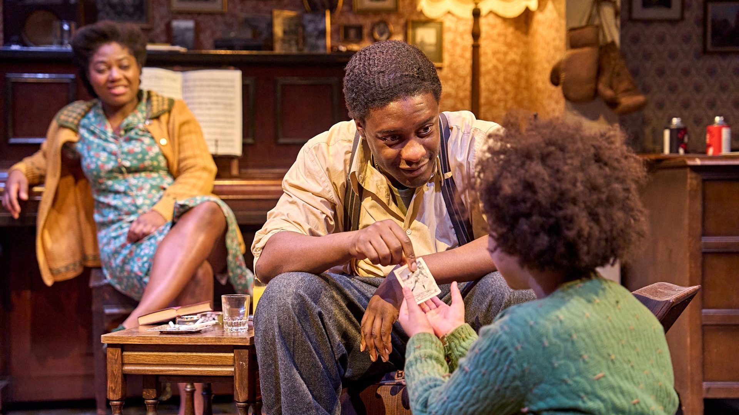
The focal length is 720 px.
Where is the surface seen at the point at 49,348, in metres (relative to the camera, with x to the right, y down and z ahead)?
(-1.71, 0.75, 3.83)

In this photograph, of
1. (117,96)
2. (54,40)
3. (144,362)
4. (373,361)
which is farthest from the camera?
(54,40)

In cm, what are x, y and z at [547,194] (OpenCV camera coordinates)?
(31, -2, 125)

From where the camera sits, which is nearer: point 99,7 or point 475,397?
point 475,397

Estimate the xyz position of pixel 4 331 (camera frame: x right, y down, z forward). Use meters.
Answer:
(-1.93, 0.65, 3.79)

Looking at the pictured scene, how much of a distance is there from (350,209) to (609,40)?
307 cm

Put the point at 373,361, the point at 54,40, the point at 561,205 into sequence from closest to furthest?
the point at 561,205 < the point at 373,361 < the point at 54,40

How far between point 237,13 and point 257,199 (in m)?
1.85

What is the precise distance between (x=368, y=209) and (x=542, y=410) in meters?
1.09

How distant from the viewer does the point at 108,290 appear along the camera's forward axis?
3471 mm

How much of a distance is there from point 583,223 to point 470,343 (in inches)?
17.9

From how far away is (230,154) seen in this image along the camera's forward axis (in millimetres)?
4086

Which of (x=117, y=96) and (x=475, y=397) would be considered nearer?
(x=475, y=397)

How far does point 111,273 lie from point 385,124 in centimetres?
197

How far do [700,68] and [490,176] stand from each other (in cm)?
427

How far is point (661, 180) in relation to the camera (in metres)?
3.71

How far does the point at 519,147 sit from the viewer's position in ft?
4.36

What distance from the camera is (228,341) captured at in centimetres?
210

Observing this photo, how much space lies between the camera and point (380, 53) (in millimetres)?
2072

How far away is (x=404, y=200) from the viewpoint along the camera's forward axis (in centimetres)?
225

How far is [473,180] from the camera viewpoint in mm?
1478

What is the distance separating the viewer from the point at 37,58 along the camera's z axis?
4.03 m

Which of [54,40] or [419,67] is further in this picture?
[54,40]
